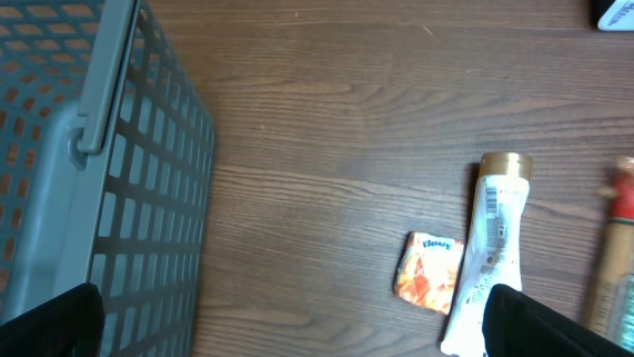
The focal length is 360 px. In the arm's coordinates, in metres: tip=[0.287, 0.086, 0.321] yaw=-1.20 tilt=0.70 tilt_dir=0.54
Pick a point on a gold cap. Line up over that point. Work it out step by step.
Gold cap: at (510, 164)
Spot straight below the gripper: (325, 274)
Gap right in the image ~ 0.188 m
Gap up in the image ~ 0.111 m
Image right, in the arm's axes = (cos(yaw), sin(yaw)) = (cos(-1.20), sin(-1.20)) = (0.362, -0.932)
Image up, in the arm's axes = (-sin(yaw), cos(yaw)) = (0.932, 0.362)
Move = gap right * image right + gap up * image up = 0.188 * (0.362, -0.932) + 0.111 * (0.932, 0.362) = (0.172, -0.135) m
New position = tip + move = (0.287, 0.086) + (0.172, -0.135) = (0.459, -0.049) m
Distance to move = sqrt(0.172**2 + (-0.135)**2) = 0.219 m
Lined up before the move (within 0.02 m)? 0.219 >= 0.02, so no
